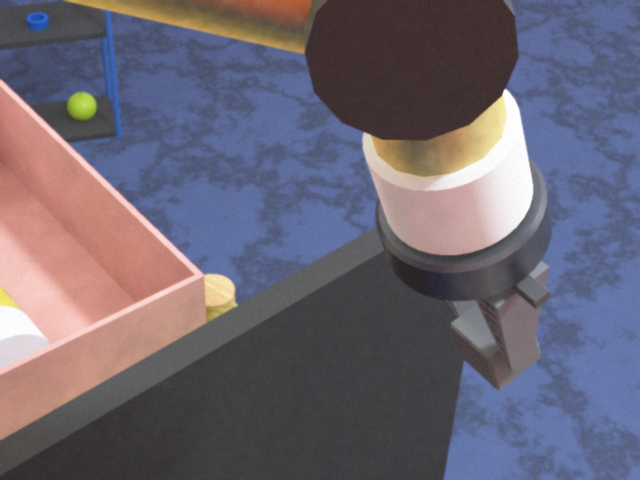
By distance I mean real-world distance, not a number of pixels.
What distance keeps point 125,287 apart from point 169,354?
1.558ft

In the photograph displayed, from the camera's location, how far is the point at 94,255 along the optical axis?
116.0cm

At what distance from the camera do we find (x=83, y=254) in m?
1.17

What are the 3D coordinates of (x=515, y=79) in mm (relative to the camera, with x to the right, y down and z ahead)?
(527, -432, 3161)

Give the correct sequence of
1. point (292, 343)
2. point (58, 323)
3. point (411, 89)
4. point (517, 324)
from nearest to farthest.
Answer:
point (411, 89) < point (517, 324) < point (292, 343) < point (58, 323)

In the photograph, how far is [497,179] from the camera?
0.48m

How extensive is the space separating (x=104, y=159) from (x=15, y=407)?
195.4cm

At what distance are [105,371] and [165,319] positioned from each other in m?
0.07

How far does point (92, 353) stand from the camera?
94.4cm

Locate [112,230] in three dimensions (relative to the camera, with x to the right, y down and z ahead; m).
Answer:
(-0.193, -0.009, 1.094)

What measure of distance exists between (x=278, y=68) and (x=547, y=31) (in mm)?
799

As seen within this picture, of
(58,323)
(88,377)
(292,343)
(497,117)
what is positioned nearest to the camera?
(497,117)

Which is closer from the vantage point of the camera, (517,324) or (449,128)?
(449,128)

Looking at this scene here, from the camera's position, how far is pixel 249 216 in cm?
268.5

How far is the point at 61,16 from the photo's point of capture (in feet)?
9.02

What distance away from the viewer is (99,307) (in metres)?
1.11

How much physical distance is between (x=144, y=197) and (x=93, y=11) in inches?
18.20

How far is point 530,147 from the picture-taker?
9.606 feet

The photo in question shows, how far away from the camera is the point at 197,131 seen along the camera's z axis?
292.7 cm

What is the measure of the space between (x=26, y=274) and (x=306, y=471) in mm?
446

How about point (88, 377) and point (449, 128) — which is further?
point (88, 377)

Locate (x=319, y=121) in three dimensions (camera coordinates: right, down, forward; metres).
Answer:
(-0.001, -0.301, 2.979)
